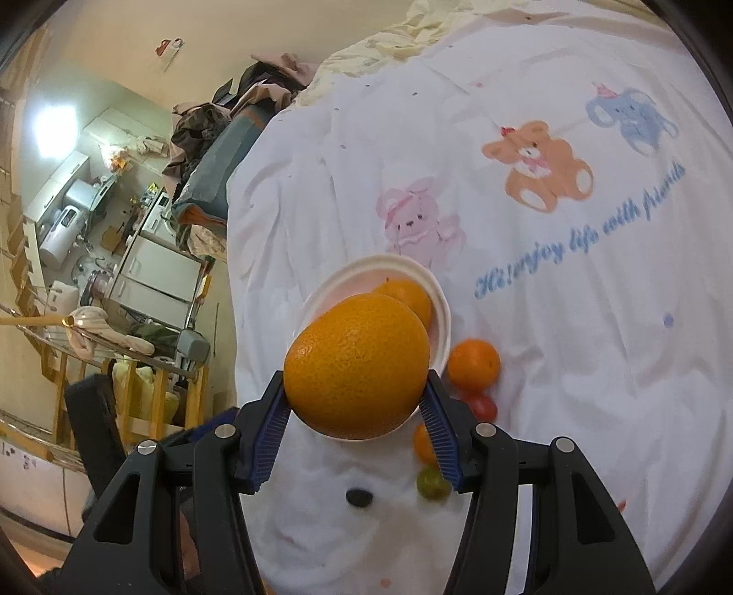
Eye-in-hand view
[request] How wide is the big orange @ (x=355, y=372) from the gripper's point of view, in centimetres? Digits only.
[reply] 6.1
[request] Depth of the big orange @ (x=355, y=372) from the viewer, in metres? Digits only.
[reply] 0.096
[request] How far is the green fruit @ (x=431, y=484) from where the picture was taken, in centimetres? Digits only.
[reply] 18.1
